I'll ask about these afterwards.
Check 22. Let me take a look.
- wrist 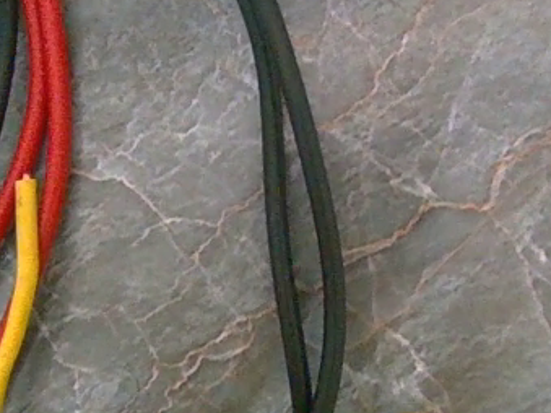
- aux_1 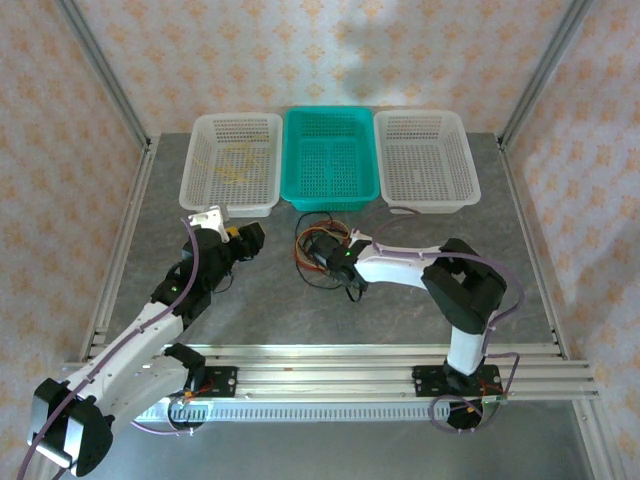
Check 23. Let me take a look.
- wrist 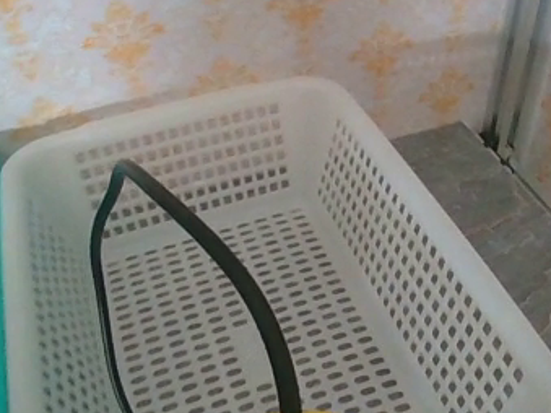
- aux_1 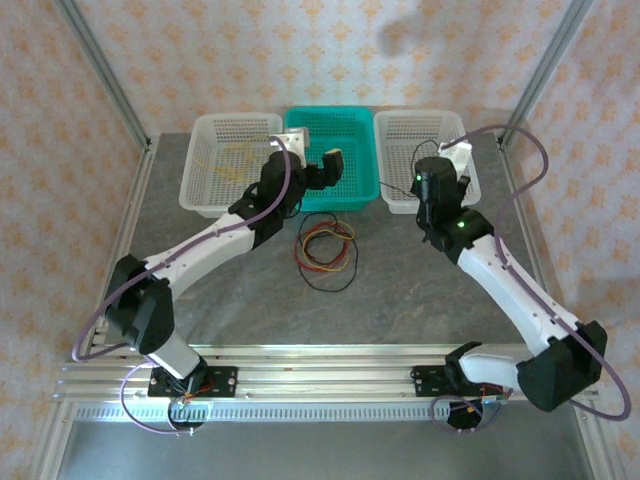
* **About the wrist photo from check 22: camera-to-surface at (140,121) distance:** 99 mm
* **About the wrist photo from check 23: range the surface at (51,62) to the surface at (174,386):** 250 mm
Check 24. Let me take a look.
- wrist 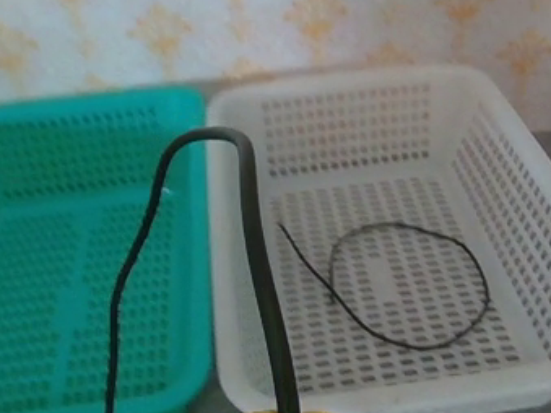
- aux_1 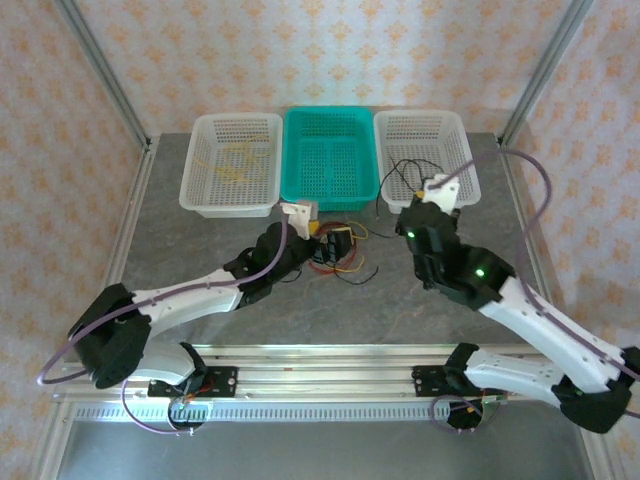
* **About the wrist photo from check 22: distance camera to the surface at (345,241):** 96 mm
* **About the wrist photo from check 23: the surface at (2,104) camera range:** 481 mm
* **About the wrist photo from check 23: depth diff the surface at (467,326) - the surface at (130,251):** -155 mm
